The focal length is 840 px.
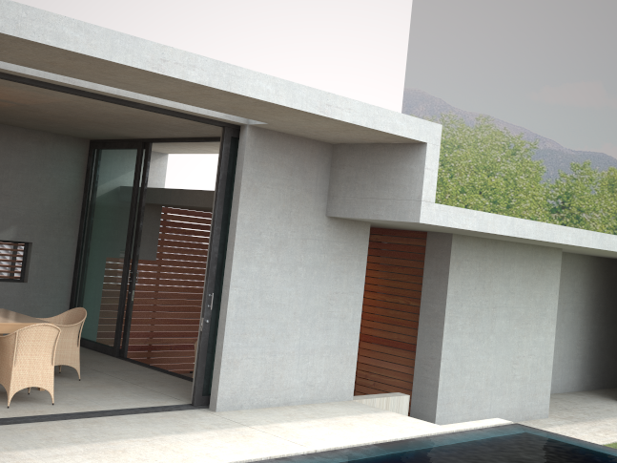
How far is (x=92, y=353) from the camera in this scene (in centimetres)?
1266

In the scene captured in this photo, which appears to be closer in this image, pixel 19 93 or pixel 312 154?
pixel 19 93

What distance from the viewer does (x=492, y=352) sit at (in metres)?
13.5

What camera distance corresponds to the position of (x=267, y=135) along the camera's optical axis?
9.87m

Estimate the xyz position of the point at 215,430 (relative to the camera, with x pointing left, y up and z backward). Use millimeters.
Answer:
(954, -2021, -8758)

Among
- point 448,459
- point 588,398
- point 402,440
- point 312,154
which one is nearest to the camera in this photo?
point 448,459

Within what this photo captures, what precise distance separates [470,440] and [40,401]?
4709 millimetres

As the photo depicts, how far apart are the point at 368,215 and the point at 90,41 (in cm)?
453

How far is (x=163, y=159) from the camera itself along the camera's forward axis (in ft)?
48.0

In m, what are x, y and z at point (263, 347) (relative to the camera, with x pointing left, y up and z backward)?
(0.53, -1.36, -10.06)

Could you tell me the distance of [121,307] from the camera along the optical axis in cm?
1253

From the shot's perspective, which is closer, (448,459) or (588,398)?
(448,459)

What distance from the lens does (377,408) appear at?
35.6ft

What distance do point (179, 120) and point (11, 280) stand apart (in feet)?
15.6

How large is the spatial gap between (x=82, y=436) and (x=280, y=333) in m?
2.96

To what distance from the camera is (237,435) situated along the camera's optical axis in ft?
28.2

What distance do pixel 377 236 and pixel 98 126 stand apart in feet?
16.2

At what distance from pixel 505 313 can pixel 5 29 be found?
9.78 m

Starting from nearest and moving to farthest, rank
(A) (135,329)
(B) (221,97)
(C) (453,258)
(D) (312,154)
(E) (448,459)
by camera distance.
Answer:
(B) (221,97), (E) (448,459), (D) (312,154), (C) (453,258), (A) (135,329)

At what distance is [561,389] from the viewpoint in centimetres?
1813

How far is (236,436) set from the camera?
8.57 m

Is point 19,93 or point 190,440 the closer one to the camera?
point 190,440

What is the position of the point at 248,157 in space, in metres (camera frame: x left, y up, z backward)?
(0.69, 0.86, -9.69)
